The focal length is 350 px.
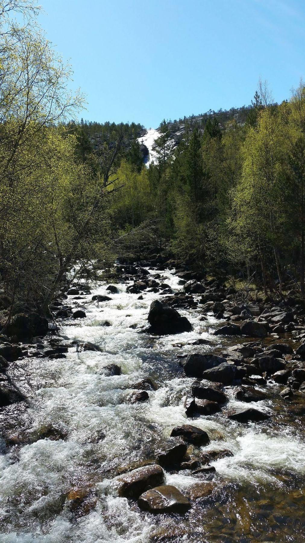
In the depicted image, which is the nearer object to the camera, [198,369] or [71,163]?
[198,369]

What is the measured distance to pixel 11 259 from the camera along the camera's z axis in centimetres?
1229

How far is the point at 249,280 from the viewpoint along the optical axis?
24469 millimetres

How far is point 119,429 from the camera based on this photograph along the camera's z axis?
9172 mm

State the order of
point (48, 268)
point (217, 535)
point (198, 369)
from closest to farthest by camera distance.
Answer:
point (217, 535), point (198, 369), point (48, 268)

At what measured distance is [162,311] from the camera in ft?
62.5

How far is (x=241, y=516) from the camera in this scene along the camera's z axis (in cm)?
609

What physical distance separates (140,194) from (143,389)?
47455 millimetres

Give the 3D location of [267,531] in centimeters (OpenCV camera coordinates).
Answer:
(187, 422, 575)

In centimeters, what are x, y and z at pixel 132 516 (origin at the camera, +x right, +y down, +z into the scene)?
(-36, 430, 620)

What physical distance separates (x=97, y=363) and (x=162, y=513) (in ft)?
26.7

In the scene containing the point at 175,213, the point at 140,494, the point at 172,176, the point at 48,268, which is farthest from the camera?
the point at 172,176

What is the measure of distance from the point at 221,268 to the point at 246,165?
1085cm

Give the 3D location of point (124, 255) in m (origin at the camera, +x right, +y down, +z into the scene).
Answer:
(-1.61, -0.95, 20.38)

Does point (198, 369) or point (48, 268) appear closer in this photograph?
point (198, 369)

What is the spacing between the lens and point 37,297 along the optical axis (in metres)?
17.4

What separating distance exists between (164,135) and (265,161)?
166 feet

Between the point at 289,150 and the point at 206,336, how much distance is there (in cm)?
1155

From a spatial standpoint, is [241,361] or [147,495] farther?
[241,361]

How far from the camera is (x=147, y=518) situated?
6137 mm

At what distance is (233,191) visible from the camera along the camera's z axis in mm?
24594

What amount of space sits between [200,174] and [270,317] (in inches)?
809

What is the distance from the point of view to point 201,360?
12781mm
